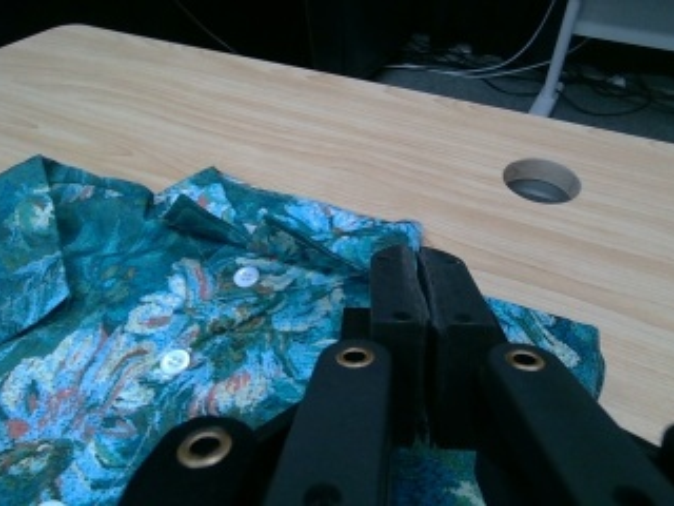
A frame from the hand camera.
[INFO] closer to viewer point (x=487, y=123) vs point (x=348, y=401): point (x=348, y=401)
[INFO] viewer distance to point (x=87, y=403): 0.201m
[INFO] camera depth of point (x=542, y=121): 0.344m
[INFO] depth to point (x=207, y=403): 0.194m
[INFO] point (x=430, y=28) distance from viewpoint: 1.944m
